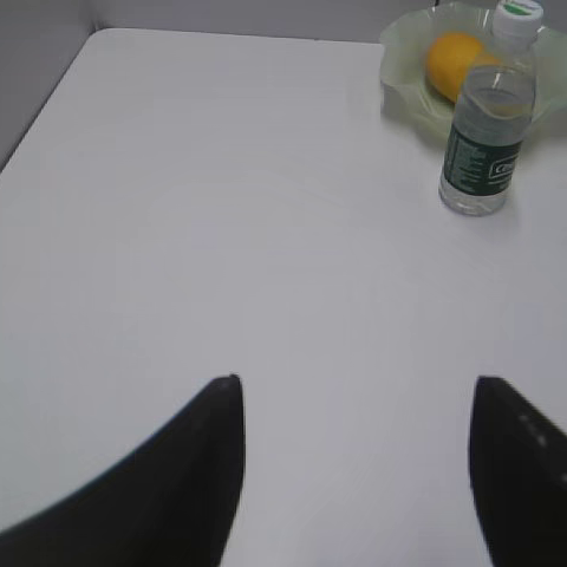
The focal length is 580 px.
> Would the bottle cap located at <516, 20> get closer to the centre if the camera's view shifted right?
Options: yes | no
yes
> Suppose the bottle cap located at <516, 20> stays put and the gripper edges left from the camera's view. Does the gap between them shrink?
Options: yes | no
no
